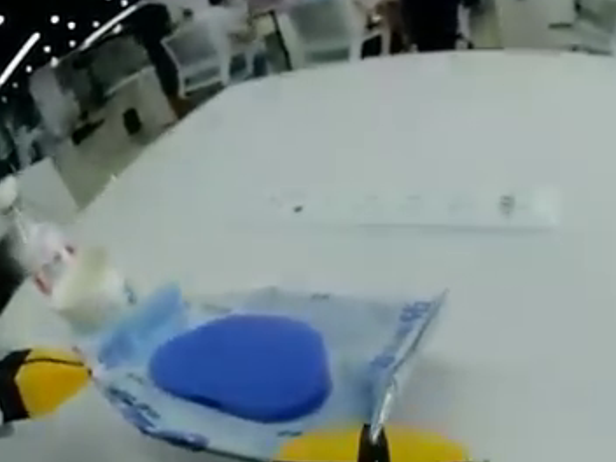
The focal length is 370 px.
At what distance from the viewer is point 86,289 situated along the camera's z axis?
24.7 cm

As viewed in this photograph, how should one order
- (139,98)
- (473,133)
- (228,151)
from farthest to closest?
(139,98) → (228,151) → (473,133)

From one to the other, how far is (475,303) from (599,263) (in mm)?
103

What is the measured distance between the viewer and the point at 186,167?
583 millimetres

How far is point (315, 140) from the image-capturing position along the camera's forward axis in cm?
49.4

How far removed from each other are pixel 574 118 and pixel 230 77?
264.7cm

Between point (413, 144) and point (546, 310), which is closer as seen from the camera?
point (546, 310)

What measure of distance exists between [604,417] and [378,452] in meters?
0.142

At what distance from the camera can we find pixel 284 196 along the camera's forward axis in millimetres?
400

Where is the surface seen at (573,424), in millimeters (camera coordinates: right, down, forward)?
(134, 100, 136)

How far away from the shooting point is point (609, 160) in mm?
285

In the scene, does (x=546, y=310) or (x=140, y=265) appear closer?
(x=546, y=310)

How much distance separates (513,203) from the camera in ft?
0.921

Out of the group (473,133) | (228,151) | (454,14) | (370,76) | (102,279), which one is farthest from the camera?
(454,14)

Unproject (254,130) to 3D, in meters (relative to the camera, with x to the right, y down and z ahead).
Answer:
(-0.093, -0.169, 0.608)

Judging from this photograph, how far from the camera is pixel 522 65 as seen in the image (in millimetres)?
554

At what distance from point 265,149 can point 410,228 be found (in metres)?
0.295

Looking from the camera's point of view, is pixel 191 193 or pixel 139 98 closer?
pixel 191 193

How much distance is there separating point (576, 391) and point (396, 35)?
2.584 meters

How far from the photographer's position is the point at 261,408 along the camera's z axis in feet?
0.467

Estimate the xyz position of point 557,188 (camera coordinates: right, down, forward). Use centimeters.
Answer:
(22.1, -4.4, 27.9)

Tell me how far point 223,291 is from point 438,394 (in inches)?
7.77

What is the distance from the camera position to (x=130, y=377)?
184 millimetres
